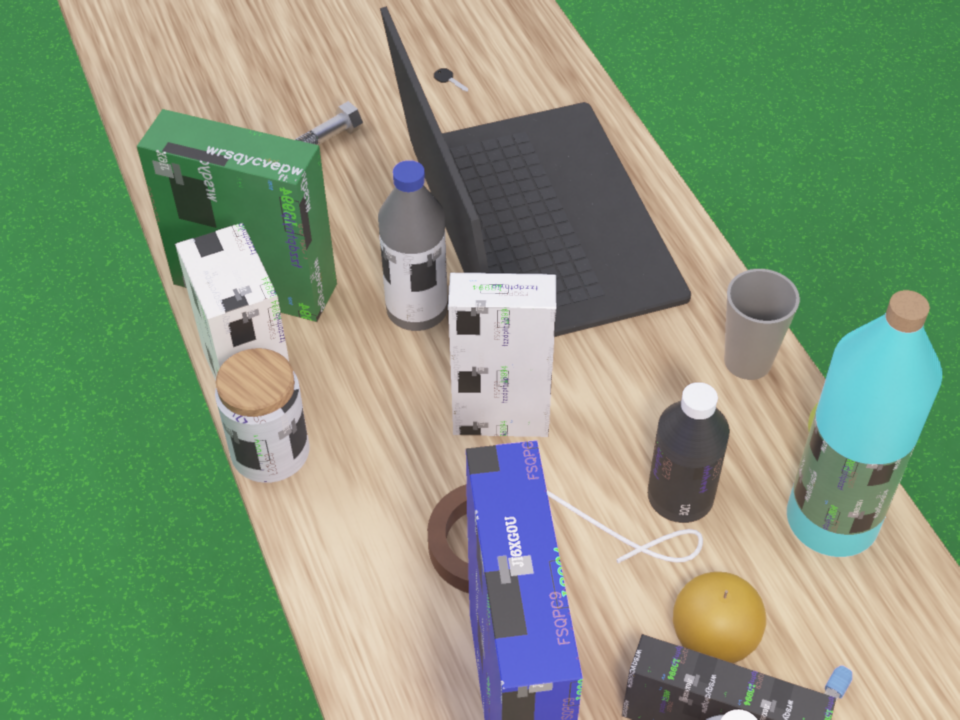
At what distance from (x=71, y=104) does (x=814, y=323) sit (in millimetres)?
1610

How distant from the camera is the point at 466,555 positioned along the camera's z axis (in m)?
1.322

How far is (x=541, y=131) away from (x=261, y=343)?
490mm

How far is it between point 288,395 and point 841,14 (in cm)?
228.2

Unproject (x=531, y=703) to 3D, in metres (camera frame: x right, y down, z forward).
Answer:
(0.035, 0.236, 0.976)

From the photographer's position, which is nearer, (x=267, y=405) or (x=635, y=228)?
(x=267, y=405)

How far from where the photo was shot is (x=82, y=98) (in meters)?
3.027

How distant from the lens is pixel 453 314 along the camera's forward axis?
125.8 cm

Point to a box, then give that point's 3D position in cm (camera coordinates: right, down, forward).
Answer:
(248, 191), at (-22.3, -16.2, 136.5)

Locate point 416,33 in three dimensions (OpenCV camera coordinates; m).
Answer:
(-0.080, -0.411, 1.785)

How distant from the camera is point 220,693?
2187mm

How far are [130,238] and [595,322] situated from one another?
153.7 centimetres

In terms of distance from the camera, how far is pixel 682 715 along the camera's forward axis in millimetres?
1179

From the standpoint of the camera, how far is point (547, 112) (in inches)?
66.00

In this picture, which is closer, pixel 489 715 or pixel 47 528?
pixel 489 715

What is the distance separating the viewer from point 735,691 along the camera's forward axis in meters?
1.140

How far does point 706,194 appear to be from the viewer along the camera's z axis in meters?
2.841

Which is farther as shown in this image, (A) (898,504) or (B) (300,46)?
(B) (300,46)
